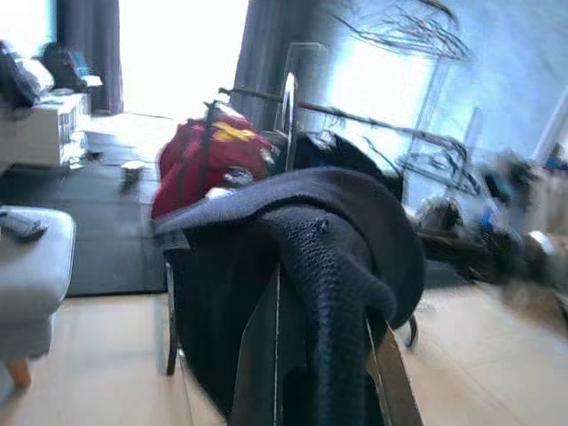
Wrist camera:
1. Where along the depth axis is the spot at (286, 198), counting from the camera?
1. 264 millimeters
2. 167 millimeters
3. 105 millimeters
3
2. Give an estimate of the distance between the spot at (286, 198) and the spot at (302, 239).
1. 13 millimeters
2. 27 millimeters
2
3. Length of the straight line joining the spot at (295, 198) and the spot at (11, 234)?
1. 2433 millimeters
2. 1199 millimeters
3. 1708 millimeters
2
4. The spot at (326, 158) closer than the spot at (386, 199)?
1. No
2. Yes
1
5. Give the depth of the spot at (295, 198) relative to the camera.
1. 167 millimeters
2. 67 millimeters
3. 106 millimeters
3
